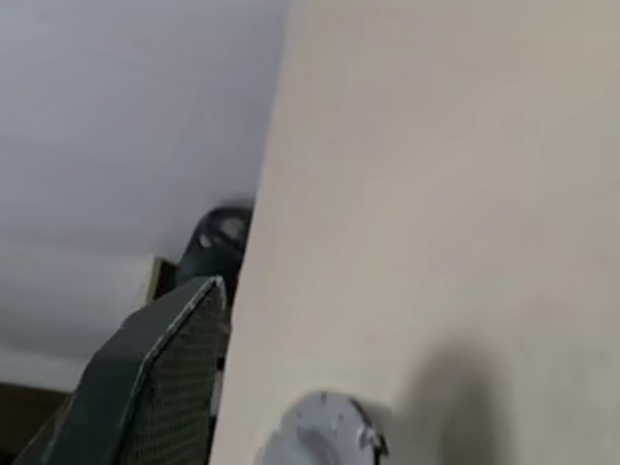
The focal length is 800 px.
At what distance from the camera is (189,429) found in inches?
3.58

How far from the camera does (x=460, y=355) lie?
0.902ft

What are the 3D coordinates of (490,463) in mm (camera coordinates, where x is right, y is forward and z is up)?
(55, 239, -70)

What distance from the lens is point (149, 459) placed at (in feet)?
0.25

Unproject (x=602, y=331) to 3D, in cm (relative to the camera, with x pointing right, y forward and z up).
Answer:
(7.8, 20.5, -2.7)

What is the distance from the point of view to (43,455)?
0.241 ft

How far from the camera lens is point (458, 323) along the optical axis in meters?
0.28

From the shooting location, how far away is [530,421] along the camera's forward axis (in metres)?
0.23

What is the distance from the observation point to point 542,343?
9.03 inches

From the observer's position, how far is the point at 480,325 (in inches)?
10.53

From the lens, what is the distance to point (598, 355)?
204 mm
